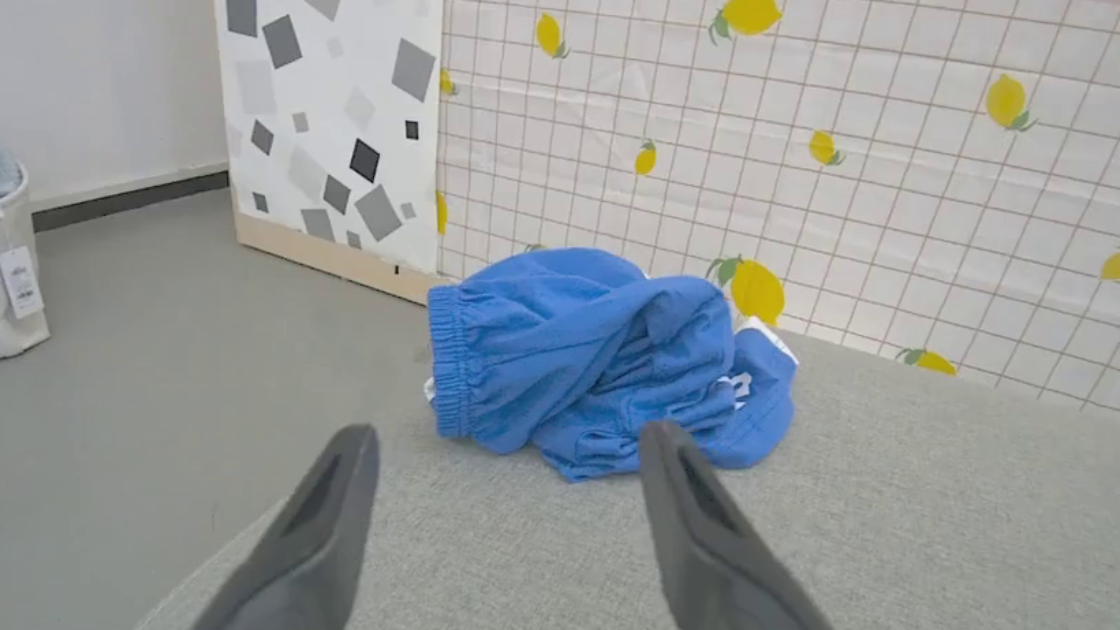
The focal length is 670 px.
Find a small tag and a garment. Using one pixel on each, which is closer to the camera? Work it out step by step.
Small tag: at (12, 261), depth ≈ 105.4 cm
Garment: at (589, 350), depth ≈ 30.7 cm
Comparison: 30.7 < 105.4
Closer: garment
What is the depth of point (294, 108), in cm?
127.8
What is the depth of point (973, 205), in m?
0.799
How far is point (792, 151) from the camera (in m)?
0.875
